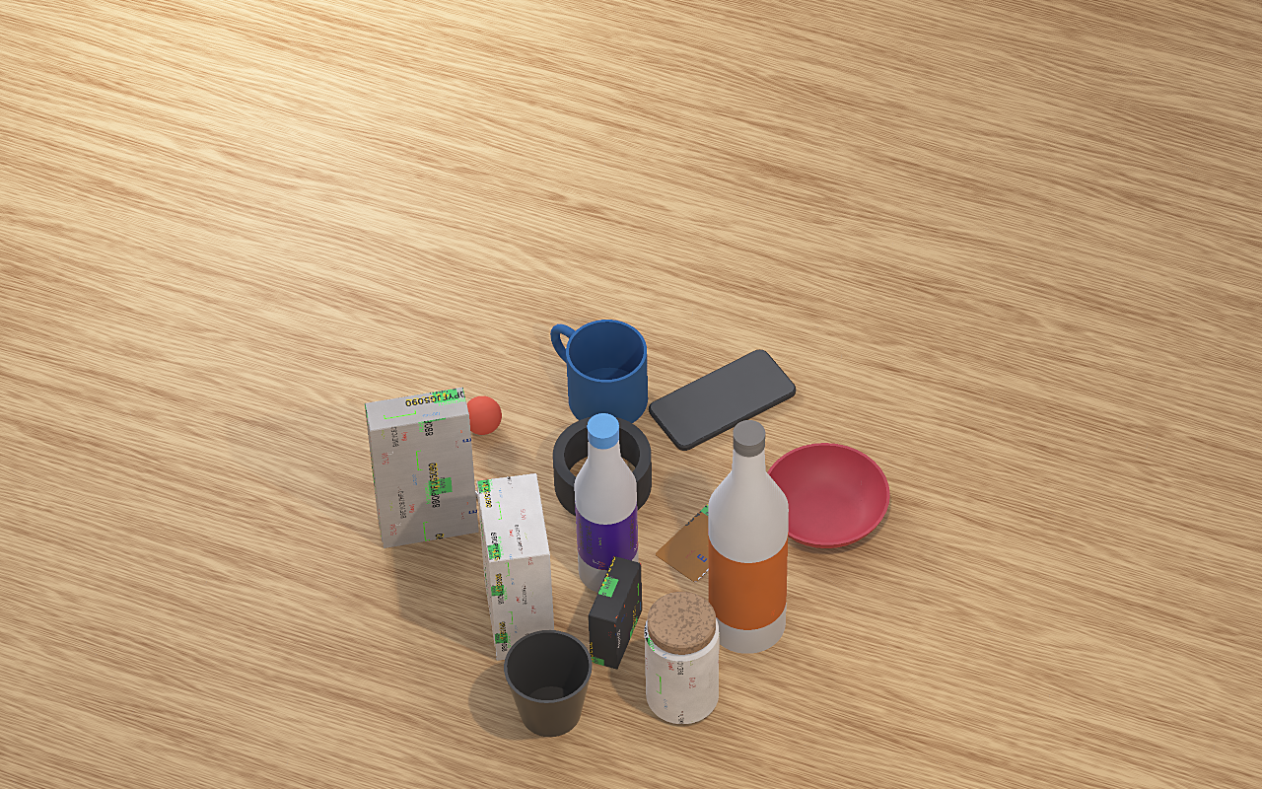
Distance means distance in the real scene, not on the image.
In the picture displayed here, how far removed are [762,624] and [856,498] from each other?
210 millimetres

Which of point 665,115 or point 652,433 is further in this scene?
point 665,115

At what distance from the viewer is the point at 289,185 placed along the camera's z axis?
13.435 feet

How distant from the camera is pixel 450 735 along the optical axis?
3.650 m

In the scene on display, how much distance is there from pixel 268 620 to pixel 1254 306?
108.1 centimetres

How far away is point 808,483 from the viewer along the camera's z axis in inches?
150.52

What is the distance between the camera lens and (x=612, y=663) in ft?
12.096

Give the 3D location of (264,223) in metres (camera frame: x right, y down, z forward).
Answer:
(-0.392, -0.183, 4.062)

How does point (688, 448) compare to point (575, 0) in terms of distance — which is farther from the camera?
point (575, 0)

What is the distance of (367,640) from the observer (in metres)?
3.720

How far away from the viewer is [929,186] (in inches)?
160.54

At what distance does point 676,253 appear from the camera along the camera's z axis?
13.205ft

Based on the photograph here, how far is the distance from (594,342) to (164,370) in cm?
45.0

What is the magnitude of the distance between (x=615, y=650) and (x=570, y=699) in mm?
101

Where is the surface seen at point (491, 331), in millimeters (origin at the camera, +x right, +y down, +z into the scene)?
(-146, -65, 3962)

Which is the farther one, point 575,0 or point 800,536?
point 575,0

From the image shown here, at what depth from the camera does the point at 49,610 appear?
3749 millimetres
